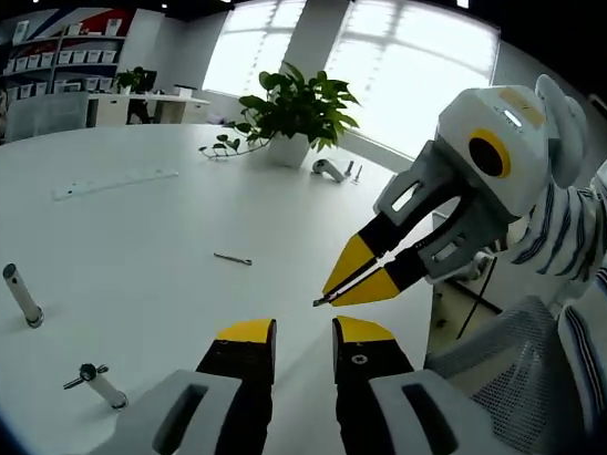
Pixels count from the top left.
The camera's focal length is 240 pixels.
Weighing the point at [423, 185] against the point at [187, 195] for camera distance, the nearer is the point at [423, 185].
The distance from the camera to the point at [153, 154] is fifty-two centimetres.
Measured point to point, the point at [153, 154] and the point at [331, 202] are fifty-one centimetres apart.
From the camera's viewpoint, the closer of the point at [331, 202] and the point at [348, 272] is the point at [348, 272].
